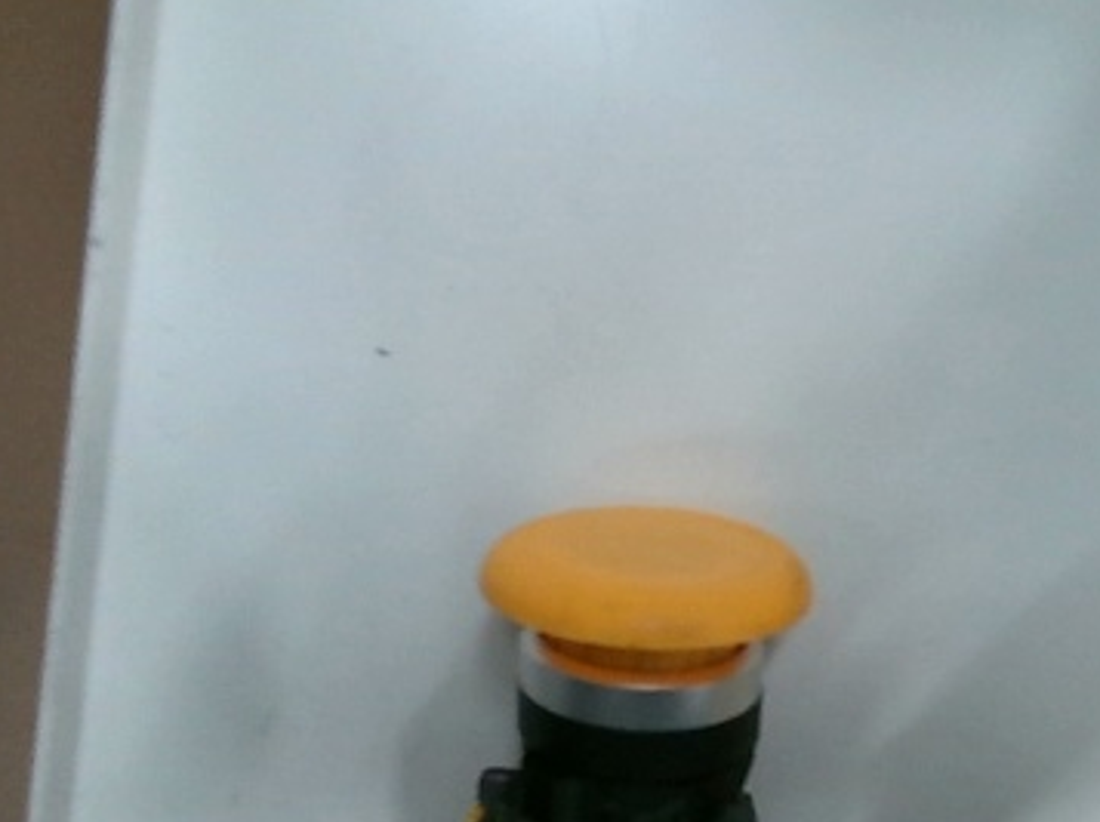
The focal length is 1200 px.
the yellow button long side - 1.6 in
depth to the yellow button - 5.6 in
